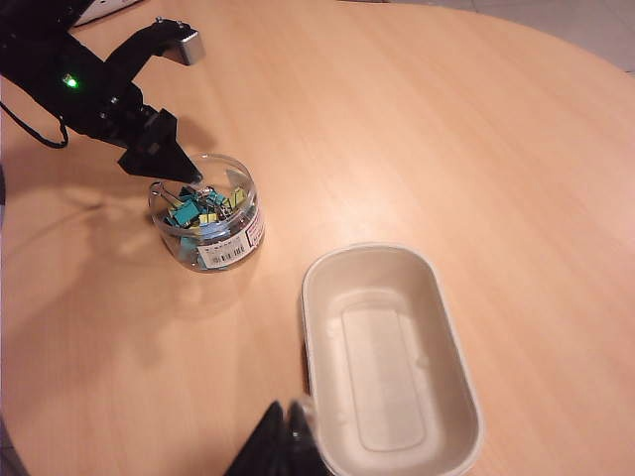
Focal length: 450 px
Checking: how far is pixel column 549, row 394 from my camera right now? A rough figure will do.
Roughly 36 cm.
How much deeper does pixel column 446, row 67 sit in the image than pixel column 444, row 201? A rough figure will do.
Something like 15 cm.
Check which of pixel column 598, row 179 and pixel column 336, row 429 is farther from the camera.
The more distant is pixel column 598, row 179.
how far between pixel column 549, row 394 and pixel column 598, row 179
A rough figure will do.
roughly 26 cm
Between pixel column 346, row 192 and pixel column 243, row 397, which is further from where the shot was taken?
Probably pixel column 346, row 192.
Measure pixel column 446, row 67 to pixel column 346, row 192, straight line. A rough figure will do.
I'd say 28 cm.
